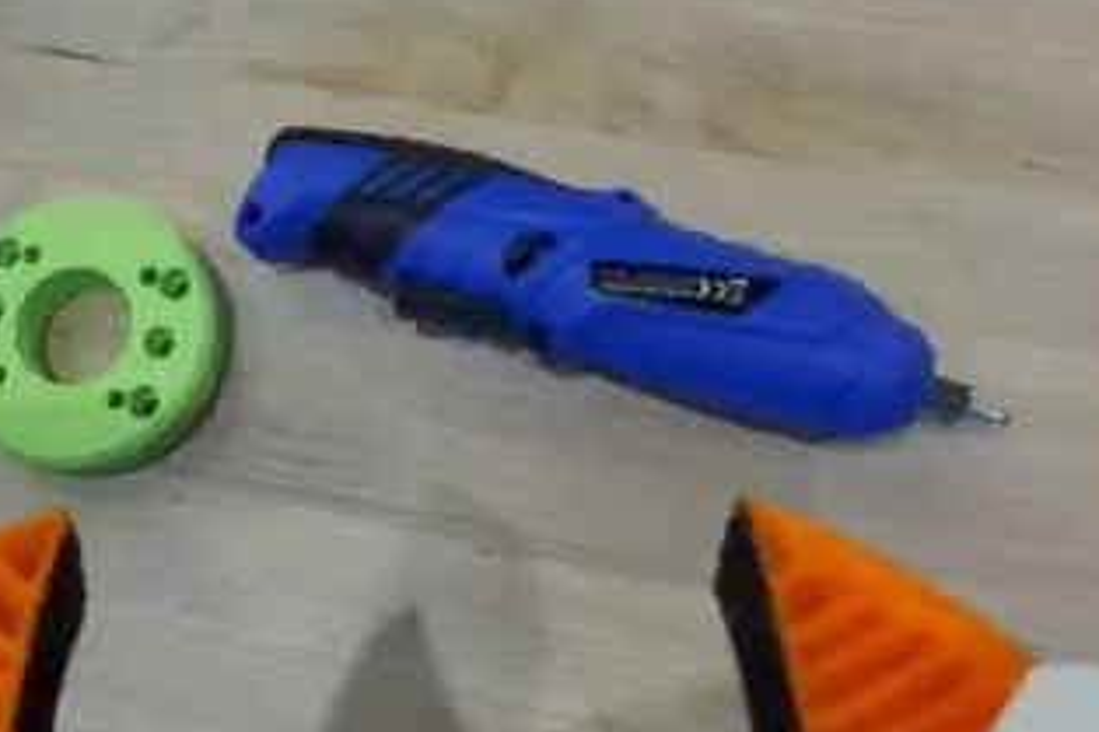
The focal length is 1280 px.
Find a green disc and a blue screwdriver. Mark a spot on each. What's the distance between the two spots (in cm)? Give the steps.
Green disc: pixel (99, 425), depth: about 39.2 cm
Blue screwdriver: pixel (512, 257), depth: about 36.5 cm
Gap across the image: about 13.2 cm
Depth gap = 39.2 - 36.5 = 2.7 cm
Distance = sqrt(gap across the image^2 + depth gap^2) = sqrt(13.2^2 + 2.7^2) = 13.5 cm
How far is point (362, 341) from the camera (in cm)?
40.8
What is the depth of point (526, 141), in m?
0.413
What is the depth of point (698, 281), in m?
0.352
